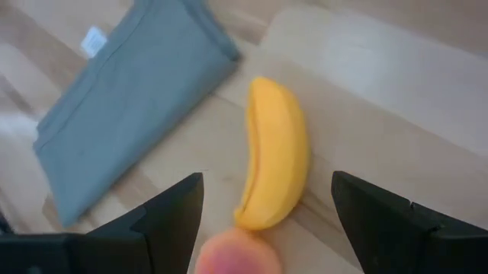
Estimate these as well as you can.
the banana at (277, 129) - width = 0.03 m
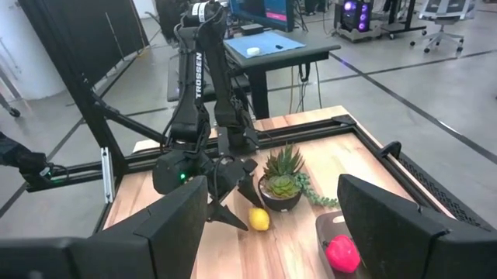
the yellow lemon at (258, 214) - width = 0.04 m
